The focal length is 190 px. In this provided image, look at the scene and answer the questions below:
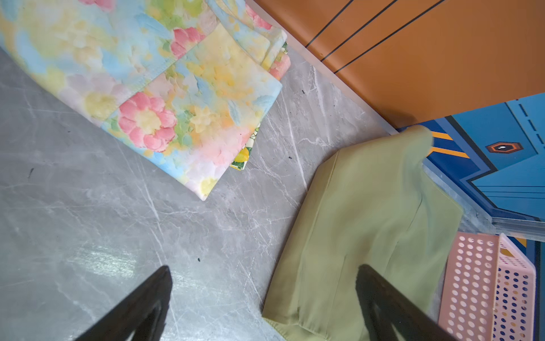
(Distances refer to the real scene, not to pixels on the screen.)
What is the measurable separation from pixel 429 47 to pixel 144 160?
0.395 meters

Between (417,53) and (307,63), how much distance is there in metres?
0.158

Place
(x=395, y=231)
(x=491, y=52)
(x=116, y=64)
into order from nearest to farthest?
1. (x=116, y=64)
2. (x=491, y=52)
3. (x=395, y=231)

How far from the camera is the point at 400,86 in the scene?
0.340 meters

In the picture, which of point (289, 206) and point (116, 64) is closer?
point (116, 64)

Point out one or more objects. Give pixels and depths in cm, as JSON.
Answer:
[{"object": "pastel skirt", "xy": [165, 74], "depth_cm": 18.0}]

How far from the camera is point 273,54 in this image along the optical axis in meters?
0.241

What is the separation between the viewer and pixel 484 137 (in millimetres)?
369

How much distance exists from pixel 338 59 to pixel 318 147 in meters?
0.155

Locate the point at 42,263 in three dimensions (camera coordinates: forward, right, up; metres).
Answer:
(0.168, -0.197, -0.080)

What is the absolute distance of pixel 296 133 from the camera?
294mm

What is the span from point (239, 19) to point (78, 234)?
0.899ft

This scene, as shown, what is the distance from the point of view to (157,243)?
207mm

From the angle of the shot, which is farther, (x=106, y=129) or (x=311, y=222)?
(x=311, y=222)

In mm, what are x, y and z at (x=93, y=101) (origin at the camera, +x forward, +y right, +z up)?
(154, -139, 50)

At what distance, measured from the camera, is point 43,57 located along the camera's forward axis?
0.138 meters

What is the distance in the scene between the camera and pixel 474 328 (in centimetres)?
38.5

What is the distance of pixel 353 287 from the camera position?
0.320 metres
